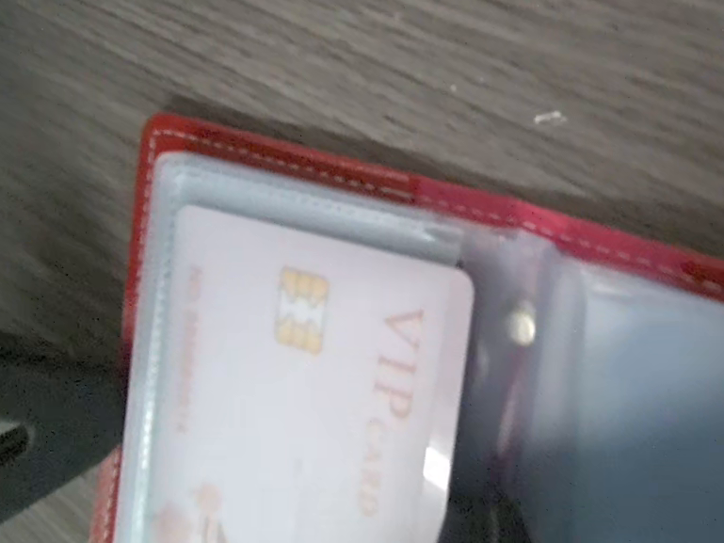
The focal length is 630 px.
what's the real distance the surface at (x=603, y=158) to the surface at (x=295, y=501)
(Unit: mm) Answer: 69 mm
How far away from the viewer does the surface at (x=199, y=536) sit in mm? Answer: 123 mm
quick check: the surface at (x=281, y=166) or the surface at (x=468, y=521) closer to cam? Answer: The surface at (x=468, y=521)
